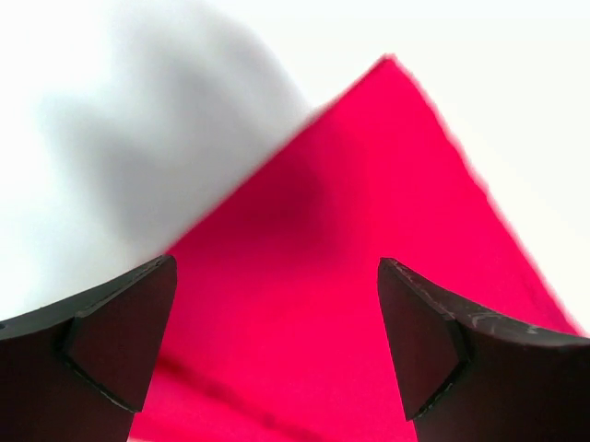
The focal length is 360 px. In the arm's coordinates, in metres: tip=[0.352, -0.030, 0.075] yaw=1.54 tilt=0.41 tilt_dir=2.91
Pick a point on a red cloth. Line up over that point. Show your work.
Red cloth: at (275, 352)
Going straight down, the gripper lands at: (269, 203)
Gap right in the image ≈ 0.000 m
Gap up in the image ≈ -0.109 m
Image right, in the arm's axes = (cos(yaw), sin(yaw)) = (cos(1.54), sin(1.54)) = (0.031, 1.000)
Image up, in the arm's axes = (-sin(yaw), cos(yaw)) = (-1.000, 0.031)
Move = gap right × image right + gap up × image up = 0.000 × (0.031, 1.000) + (-0.109) × (-1.000, 0.031) = (0.109, -0.003) m
Target = tip + move = (0.352, -0.030) + (0.109, -0.003) = (0.461, -0.033) m
Length of the move = √(0.109² + (-0.003)²) = 0.109 m
Lined up before the move (within 0.02 m)? 0.109 ≥ 0.02, so no
